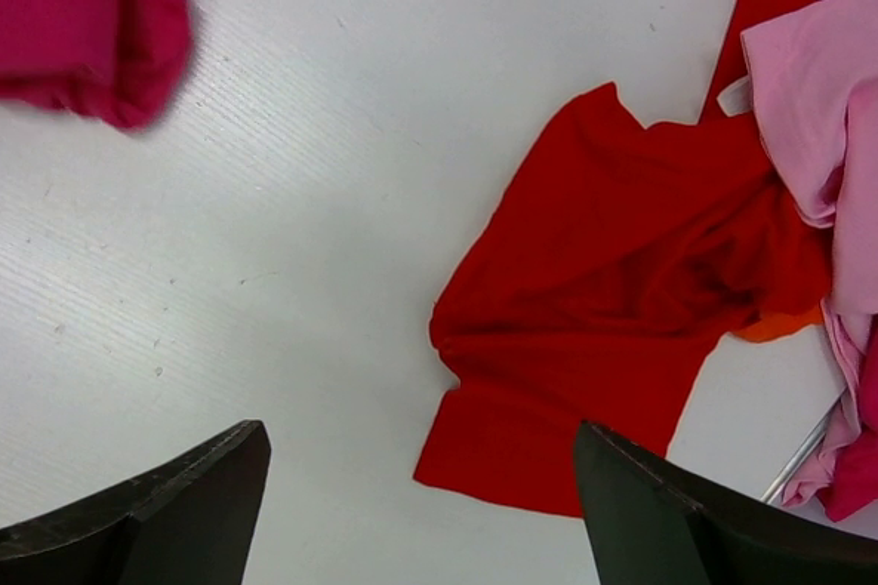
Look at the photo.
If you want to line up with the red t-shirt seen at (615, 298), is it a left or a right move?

It's right for the red t-shirt seen at (615, 298).

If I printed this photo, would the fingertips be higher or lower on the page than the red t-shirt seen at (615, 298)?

In the photo, the fingertips appear lower than the red t-shirt seen at (615, 298).

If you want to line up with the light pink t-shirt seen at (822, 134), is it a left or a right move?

It's right for the light pink t-shirt seen at (822, 134).

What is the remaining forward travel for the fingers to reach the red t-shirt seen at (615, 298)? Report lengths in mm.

170 mm.

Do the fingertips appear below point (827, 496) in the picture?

No.

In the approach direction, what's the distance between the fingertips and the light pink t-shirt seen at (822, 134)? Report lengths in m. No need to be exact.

Something like 0.19 m.

